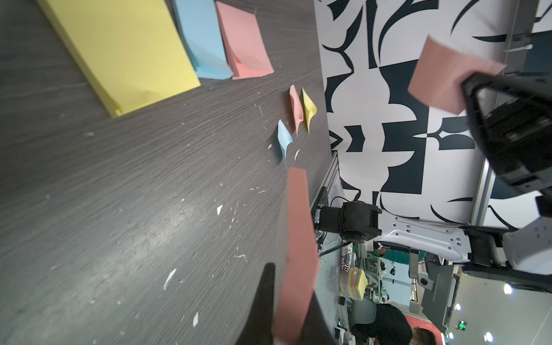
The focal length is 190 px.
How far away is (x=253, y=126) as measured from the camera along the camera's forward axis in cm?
28.1

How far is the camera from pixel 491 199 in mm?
611

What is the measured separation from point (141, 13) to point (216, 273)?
23.6cm

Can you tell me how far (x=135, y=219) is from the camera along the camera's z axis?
0.484 ft

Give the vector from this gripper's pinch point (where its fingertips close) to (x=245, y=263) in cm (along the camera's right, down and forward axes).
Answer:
(-4.9, 7.6, 17.2)

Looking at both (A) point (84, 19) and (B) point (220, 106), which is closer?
(A) point (84, 19)

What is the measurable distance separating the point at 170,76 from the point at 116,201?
99 millimetres

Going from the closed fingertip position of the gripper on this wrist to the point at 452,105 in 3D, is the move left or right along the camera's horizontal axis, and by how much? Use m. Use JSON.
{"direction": "right", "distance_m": 0.175}

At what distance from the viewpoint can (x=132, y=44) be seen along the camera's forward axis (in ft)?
0.446

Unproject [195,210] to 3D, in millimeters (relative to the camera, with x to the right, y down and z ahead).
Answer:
(-87, 42, 195)

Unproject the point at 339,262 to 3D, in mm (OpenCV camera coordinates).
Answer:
(246, 377, 805)

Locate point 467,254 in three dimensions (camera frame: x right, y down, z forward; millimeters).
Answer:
(388, 173, 402)

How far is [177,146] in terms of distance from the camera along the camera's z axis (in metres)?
0.178

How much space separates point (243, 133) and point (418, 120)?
600 mm

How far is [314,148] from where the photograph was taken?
539 millimetres

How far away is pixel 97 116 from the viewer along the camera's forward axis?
0.127 meters

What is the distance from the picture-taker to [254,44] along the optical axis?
261 mm

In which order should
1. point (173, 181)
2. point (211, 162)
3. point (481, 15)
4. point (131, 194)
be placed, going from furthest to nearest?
point (481, 15)
point (211, 162)
point (173, 181)
point (131, 194)

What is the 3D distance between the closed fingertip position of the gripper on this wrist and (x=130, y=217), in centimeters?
12.4

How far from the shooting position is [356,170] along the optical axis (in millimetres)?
768

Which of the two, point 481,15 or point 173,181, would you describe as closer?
point 173,181

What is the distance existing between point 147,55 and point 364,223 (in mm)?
458

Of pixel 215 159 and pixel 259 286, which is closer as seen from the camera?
pixel 259 286

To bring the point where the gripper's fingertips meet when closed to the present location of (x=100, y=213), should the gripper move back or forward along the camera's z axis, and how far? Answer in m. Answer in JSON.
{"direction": "forward", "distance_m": 0.034}

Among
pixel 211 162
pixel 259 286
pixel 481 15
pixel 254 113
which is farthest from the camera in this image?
pixel 481 15

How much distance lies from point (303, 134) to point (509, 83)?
1.075 ft

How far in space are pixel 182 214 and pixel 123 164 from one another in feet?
0.212
